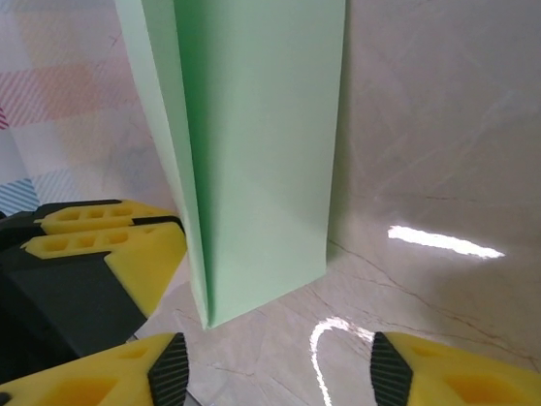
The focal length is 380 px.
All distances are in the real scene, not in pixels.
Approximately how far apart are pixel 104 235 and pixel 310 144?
0.104m

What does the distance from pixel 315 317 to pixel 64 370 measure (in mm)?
84

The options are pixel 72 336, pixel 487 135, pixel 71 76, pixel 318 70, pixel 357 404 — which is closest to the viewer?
pixel 487 135

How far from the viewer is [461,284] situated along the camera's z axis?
84 mm

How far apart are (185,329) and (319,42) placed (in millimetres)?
216

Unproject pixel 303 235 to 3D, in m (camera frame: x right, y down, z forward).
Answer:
(0.010, 0.010, 0.118)

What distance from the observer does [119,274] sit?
15.1 cm

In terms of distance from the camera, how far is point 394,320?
0.342ft

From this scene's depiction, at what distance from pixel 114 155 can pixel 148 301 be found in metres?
0.116

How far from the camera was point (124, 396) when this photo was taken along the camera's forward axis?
6.2 centimetres

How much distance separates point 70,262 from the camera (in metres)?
0.144

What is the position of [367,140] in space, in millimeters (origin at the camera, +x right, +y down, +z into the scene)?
(23, -15, 90)

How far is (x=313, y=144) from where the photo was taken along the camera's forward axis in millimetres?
103

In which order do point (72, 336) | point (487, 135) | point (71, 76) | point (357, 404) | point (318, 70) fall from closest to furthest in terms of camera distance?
point (487, 135) < point (318, 70) < point (357, 404) < point (72, 336) < point (71, 76)

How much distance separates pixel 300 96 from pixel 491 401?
78mm

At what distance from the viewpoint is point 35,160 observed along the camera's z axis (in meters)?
0.509

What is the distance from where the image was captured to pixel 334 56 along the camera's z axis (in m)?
0.089

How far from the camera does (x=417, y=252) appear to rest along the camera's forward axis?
0.298ft

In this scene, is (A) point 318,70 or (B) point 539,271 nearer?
(B) point 539,271

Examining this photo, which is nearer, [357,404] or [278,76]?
[278,76]

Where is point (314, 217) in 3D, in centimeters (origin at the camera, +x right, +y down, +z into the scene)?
(1.3, 0.4, 11.3)

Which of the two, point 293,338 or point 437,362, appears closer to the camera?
point 437,362

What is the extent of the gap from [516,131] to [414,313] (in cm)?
5.2
